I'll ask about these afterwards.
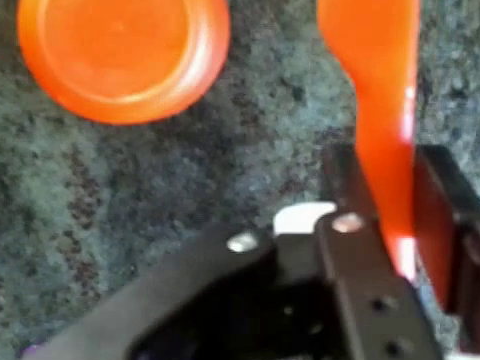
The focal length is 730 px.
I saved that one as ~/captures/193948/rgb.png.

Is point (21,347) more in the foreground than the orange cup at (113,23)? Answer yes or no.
no
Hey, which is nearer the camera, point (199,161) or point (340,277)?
point (340,277)
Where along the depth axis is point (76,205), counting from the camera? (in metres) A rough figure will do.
roughly 0.31 m
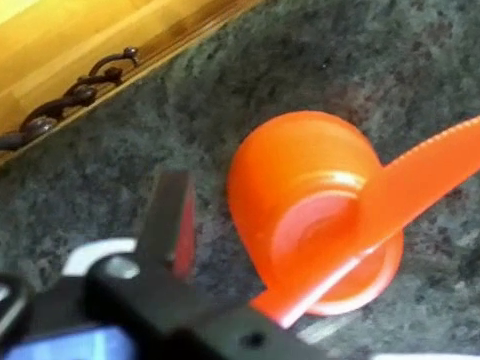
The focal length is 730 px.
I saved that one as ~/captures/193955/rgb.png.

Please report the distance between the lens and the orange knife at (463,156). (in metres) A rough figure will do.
roughly 0.26 m
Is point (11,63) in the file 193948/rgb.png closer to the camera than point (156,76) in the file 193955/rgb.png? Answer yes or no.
yes
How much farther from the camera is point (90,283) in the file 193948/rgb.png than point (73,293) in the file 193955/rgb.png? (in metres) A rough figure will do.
0.20 m
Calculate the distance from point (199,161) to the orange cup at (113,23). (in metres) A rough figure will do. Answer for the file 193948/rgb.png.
roughly 0.10 m
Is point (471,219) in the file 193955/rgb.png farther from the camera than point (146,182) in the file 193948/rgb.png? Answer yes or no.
yes
